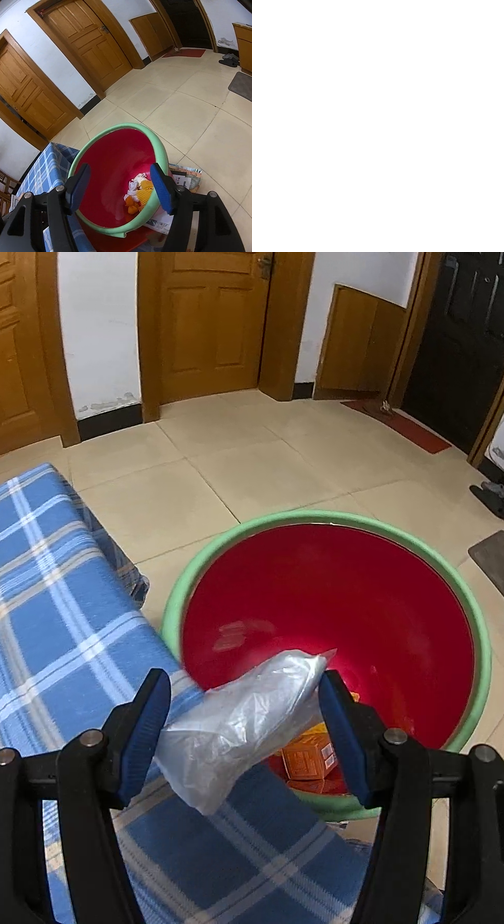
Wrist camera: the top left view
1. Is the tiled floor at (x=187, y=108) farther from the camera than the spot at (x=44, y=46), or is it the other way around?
The spot at (x=44, y=46) is deeper.
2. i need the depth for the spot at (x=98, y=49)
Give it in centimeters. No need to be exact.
Roughly 164 centimeters from the viewpoint.
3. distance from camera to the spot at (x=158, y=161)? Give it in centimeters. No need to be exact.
Approximately 17 centimeters.
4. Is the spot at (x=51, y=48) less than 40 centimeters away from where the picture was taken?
No
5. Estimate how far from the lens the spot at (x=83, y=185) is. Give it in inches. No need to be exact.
Roughly 4 inches from the viewpoint.
